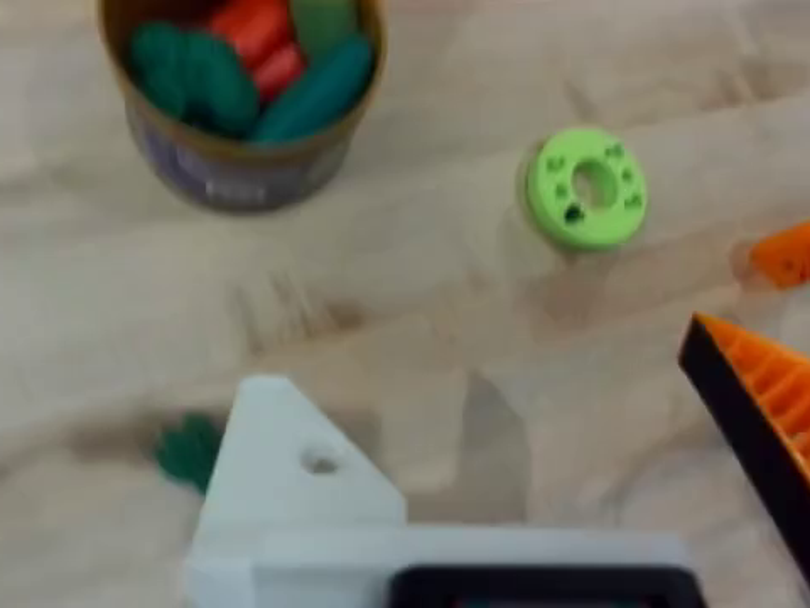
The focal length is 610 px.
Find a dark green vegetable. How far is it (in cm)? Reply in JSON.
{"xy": [186, 451], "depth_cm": 32.7}
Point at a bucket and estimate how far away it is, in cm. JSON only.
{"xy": [242, 85], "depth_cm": 31.2}
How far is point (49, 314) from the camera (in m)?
0.34
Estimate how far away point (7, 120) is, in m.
0.36
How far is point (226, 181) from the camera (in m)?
0.32
